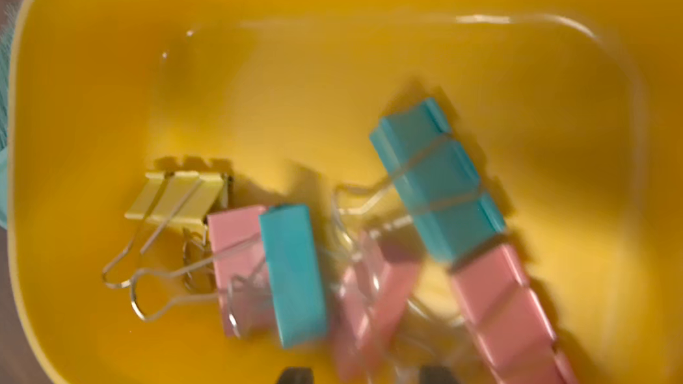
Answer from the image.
Before the grasp: does the pink clip seen at (371, 308) fit within a 1 centimetre grip aperture?
no

I need the width of the teal clip seen at (436, 176). Roughly is fine. Reply in plain English.
Just about 3 centimetres.

Can you estimate how long the pink clip seen at (371, 308) is? Roughly is fine. Reply in plain English.
I'd guess 6 centimetres.

How far back from the lens is the pink clip seen at (371, 308)? Roughly is fine. Reply in plain English.
17 centimetres, roughly.

